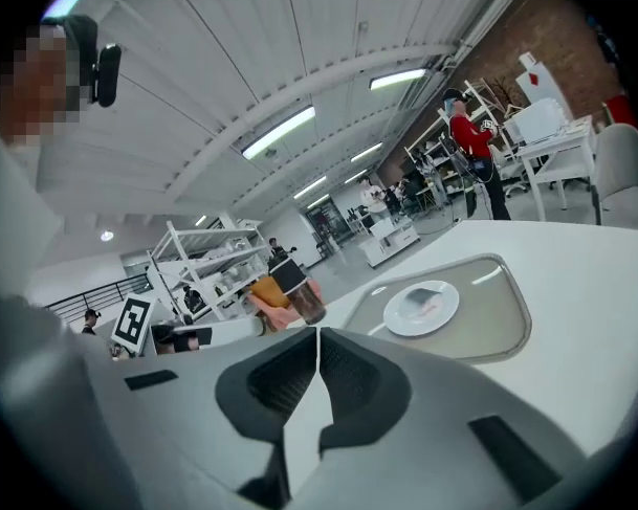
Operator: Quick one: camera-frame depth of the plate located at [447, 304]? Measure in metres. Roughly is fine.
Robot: around 0.24 metres
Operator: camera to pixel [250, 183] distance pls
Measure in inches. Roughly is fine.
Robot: around 137 inches
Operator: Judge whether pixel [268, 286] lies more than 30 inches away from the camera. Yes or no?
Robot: yes
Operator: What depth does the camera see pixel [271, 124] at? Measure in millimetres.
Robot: around 2009 millimetres
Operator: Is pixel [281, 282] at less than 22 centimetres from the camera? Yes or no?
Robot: no
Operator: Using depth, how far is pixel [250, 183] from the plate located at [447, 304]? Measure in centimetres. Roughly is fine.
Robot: around 418 centimetres
